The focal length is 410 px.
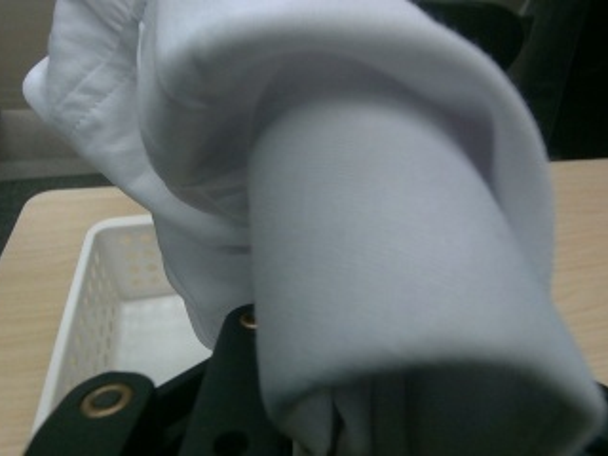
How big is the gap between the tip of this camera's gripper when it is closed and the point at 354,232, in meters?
0.06

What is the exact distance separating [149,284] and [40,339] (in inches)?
3.34

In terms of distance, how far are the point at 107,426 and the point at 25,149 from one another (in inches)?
76.63

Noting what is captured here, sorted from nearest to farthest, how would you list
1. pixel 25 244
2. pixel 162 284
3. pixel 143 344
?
pixel 143 344
pixel 162 284
pixel 25 244

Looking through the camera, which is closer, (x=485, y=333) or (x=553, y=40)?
(x=485, y=333)

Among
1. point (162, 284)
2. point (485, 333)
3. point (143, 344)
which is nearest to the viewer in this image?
point (485, 333)

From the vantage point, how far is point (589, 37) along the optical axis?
4.055ft

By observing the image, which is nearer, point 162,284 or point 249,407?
point 249,407

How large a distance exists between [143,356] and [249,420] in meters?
0.28

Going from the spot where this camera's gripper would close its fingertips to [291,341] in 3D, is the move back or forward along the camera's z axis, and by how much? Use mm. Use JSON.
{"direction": "back", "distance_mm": 55}

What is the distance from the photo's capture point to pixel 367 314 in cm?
5.4

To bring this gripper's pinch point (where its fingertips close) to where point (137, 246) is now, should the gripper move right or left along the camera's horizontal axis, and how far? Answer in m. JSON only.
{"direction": "left", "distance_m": 0.139}

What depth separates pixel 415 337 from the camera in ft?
0.17

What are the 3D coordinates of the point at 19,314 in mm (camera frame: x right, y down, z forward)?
(-222, 68, 327)

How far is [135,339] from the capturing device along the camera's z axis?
317 millimetres

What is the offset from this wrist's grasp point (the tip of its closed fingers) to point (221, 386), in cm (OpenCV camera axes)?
(-2.6, 1.9, -4.5)

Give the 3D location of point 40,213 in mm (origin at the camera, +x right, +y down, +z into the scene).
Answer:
(-263, -14, 417)

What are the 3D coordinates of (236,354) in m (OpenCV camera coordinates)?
(-0.012, 0.023, 0.077)

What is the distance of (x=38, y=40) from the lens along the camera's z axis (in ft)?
4.32

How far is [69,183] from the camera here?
4.996 ft

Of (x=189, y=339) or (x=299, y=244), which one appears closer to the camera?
(x=299, y=244)

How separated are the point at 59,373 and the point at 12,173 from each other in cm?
164.2

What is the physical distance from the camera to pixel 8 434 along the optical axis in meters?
0.26

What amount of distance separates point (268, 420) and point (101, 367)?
25.9 centimetres

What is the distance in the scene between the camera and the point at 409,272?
5.5cm

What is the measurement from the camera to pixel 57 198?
1.432 feet

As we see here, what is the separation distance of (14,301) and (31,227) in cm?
9.2
